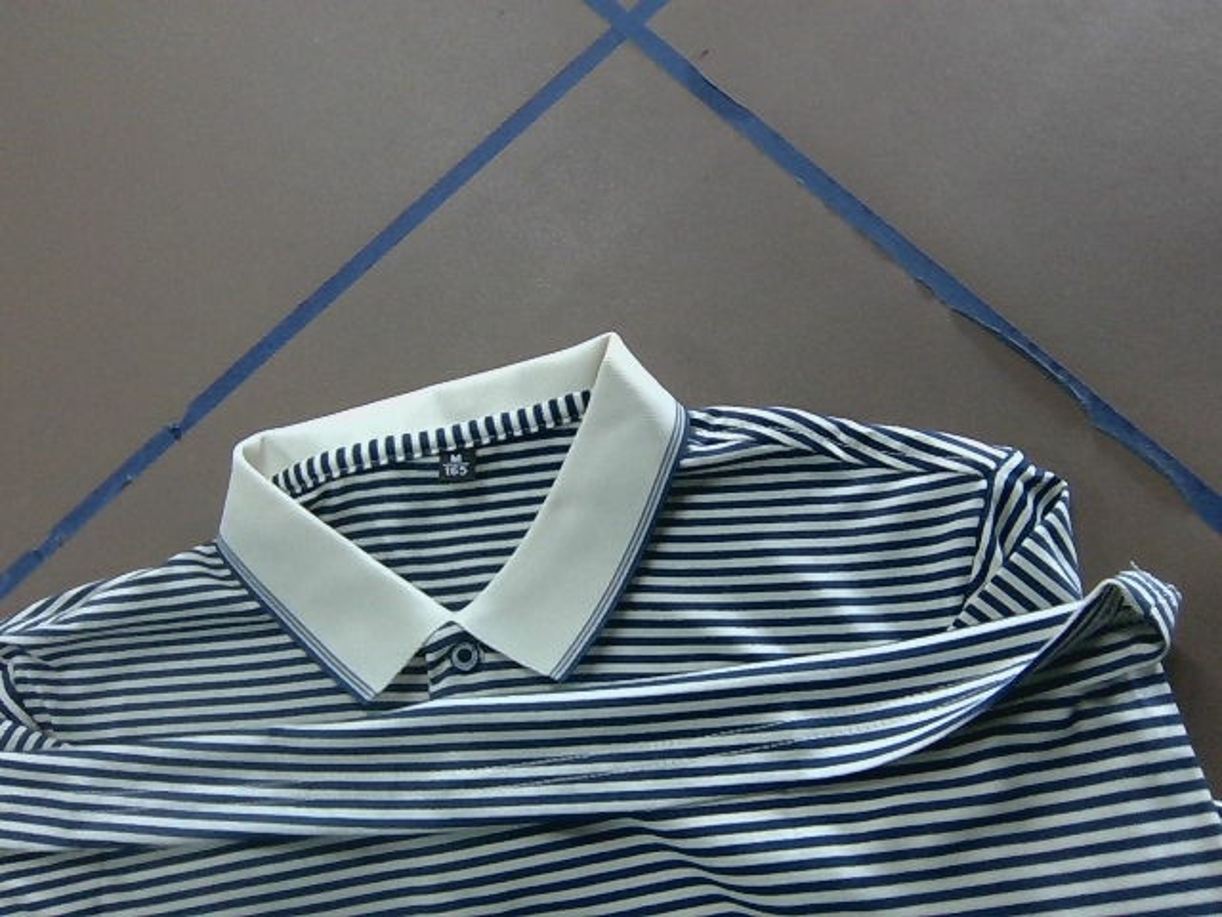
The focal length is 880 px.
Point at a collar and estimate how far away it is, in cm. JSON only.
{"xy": [358, 616], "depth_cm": 32.6}
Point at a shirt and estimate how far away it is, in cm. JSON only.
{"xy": [537, 635], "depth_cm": 31.2}
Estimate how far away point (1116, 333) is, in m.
0.31
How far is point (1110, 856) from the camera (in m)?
0.26
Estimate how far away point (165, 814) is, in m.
0.32
